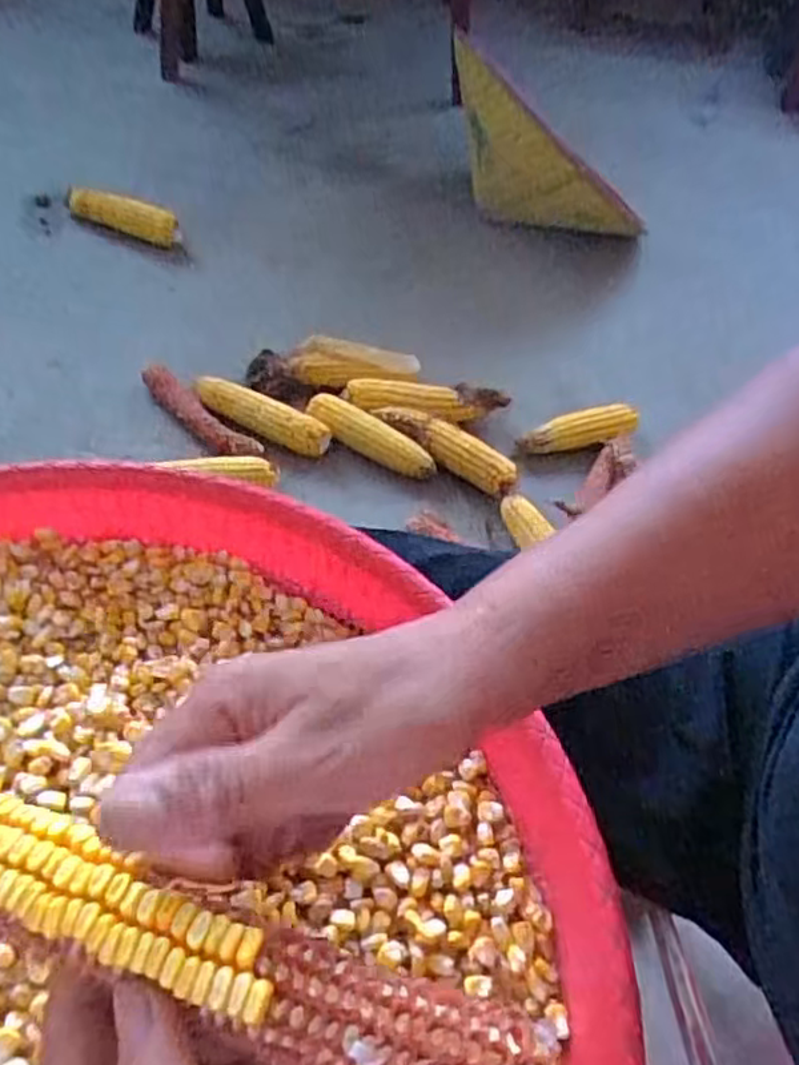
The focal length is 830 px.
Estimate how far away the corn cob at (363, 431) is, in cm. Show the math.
Opposite edges: (308, 400), (432, 475)
Actual span: about 18.7 cm
Apparent span = sqrt((432 - 308)^2 + (475 - 400)^2) = 145 px
Depth = focal length * actual span / apparent span = 830 * 18.7 / 145 = 107.0 cm
